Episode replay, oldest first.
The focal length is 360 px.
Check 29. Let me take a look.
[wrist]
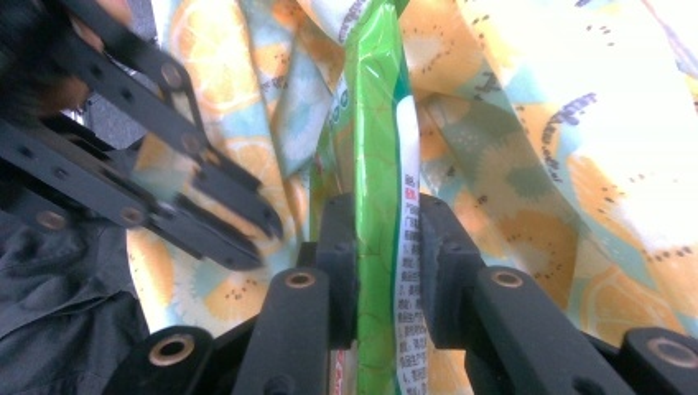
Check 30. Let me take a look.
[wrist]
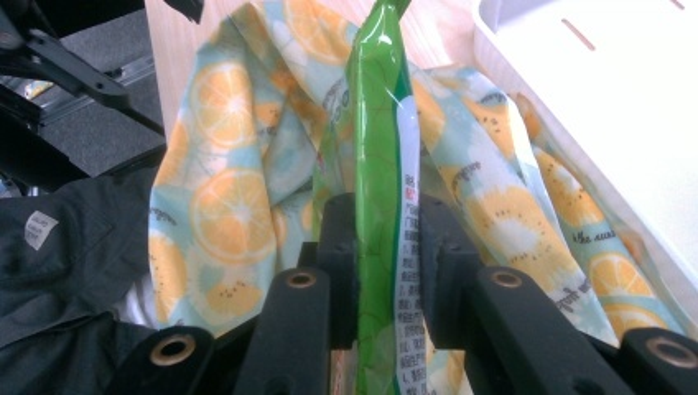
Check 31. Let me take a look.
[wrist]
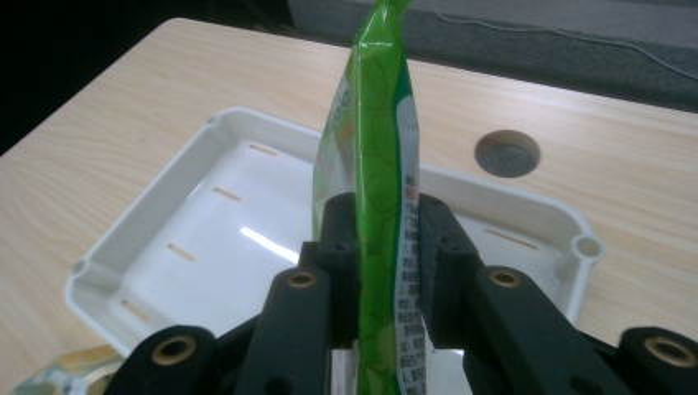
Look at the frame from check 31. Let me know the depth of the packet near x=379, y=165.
I'd say 8.2 centimeters.
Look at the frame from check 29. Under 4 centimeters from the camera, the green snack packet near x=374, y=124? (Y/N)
N.
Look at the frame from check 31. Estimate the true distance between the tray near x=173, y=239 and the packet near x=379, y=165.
Roughly 28.4 centimeters.
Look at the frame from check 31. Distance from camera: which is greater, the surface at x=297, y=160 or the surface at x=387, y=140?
The surface at x=297, y=160 is further away.
